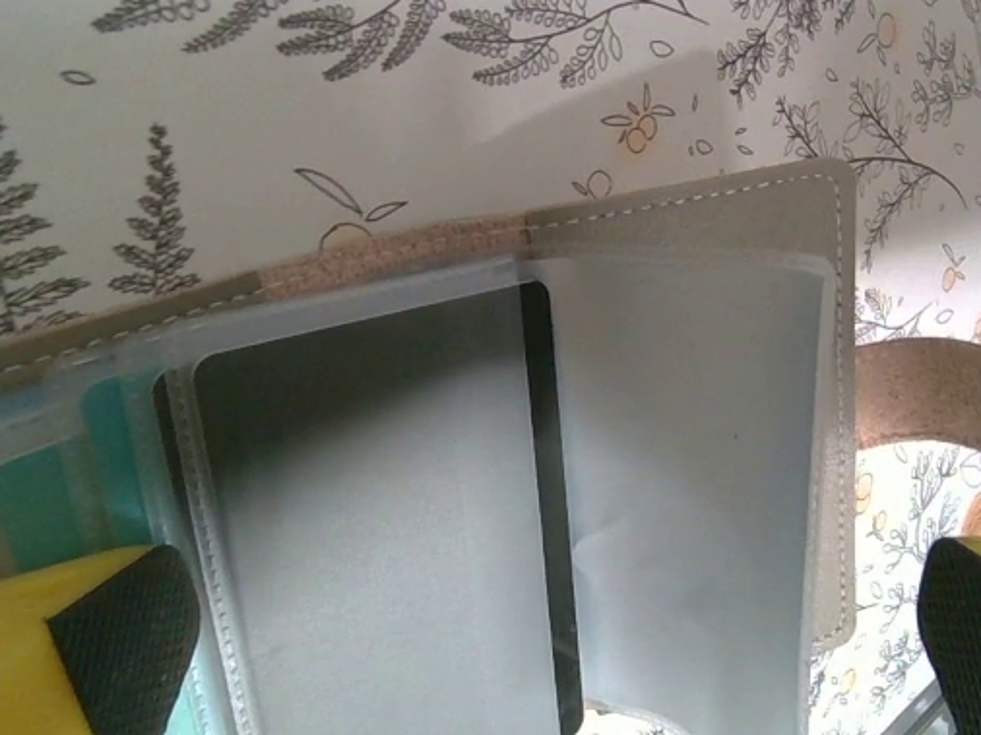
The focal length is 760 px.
The tool-frame vertical offset from the gripper line to the teal card at pixel [57, 495] comes out to 0.01 m up.
Compared with the jaws, the teal card at pixel [57, 495] is off to the left.
From the fingertips, the distance to the dark card at pixel [379, 512] comes to 0.03 m.
